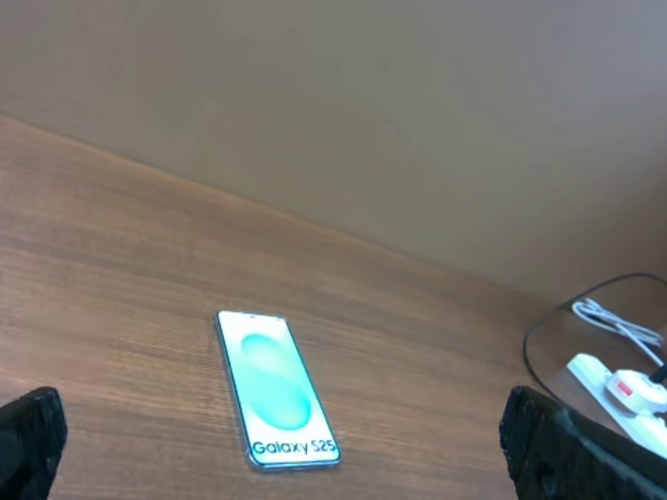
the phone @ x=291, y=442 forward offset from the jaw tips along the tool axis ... 5.9 inches
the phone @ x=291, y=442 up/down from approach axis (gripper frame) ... 7.2 inches down
